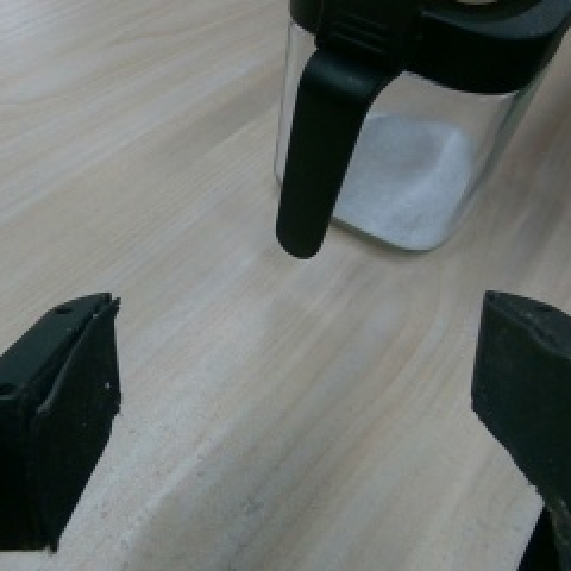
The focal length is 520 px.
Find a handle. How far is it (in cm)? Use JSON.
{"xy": [343, 84], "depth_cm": 12.2}
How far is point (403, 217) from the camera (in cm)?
17.4
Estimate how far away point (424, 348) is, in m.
0.165
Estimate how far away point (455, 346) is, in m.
0.166
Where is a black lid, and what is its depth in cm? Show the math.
Position in the image: (472, 46)
Edge pixels: (319, 46), (555, 46)
Span in pixels = 555 - 319 = 236 px
Physical span ~ 6.0 cm
Distance from the camera = focal length * physical span / span in pixels = 520 * 6.0 / 236 = 13.2 cm
